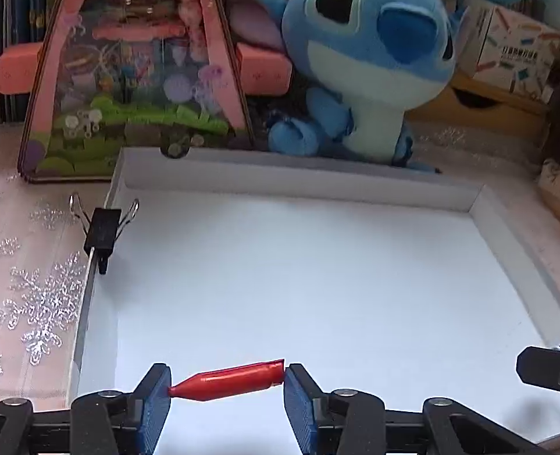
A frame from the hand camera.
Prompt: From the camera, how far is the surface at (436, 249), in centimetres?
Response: approximately 31.9 centimetres

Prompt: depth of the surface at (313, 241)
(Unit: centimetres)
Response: approximately 29.4 centimetres

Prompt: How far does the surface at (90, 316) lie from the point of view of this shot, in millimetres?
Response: approximately 186 millimetres

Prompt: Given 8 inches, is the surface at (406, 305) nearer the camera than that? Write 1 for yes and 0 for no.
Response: 0

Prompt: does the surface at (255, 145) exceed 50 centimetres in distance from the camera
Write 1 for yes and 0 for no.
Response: 0

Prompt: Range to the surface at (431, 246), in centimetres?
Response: approximately 31.9 centimetres

